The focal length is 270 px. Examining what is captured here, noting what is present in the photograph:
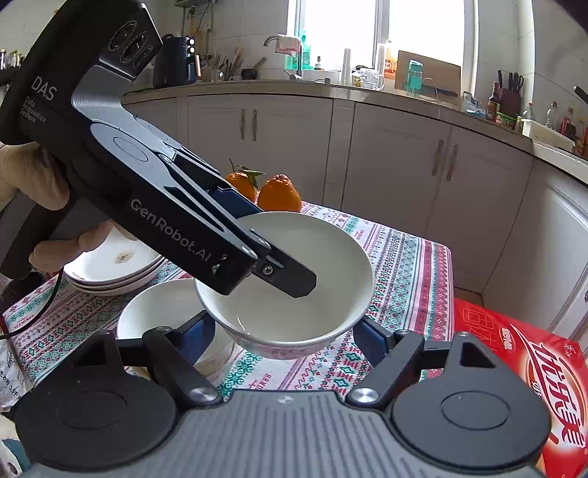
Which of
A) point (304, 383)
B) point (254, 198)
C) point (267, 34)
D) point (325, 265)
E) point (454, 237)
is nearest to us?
point (325, 265)

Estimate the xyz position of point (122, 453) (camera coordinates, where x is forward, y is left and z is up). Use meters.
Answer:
(0.033, 0.030, -0.037)

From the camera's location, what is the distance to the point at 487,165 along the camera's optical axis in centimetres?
78.7

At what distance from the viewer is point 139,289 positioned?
33.6 cm

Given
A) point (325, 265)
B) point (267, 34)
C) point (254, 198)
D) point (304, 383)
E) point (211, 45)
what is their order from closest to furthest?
point (325, 265) → point (304, 383) → point (254, 198) → point (267, 34) → point (211, 45)

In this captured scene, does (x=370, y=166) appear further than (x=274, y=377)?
Yes

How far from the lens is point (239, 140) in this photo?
3.878 ft

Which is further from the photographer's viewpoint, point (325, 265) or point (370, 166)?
point (370, 166)

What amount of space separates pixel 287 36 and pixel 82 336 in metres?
1.508

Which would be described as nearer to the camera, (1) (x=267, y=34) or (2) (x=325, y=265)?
(2) (x=325, y=265)

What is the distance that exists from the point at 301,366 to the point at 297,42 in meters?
1.492

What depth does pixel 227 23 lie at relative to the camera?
1.286 m

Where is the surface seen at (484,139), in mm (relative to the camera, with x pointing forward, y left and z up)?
(744, -735, 415)

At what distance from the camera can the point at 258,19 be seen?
1.224 metres

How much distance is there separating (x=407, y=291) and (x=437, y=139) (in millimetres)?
771

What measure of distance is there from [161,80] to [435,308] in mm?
1578

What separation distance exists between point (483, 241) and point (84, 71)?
4.103ft

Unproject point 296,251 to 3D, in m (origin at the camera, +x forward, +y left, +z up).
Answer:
(0.183, -0.008, 0.000)

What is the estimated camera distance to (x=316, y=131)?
1.027 m

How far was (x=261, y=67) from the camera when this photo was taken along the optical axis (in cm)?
138.8

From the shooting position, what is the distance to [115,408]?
0.045 metres

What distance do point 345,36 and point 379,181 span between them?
99.8cm

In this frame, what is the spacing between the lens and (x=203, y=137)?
1.244 metres
